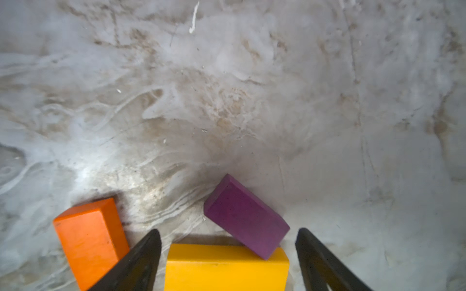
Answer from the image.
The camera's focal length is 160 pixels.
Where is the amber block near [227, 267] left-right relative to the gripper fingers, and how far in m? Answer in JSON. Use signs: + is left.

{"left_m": 0.002}

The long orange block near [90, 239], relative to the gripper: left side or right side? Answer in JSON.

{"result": "left"}

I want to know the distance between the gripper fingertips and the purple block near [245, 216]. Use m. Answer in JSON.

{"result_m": 0.021}

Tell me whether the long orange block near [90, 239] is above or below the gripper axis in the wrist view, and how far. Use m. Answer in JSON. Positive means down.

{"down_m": 0.007}

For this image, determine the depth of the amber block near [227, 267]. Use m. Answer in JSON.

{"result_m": 0.117}

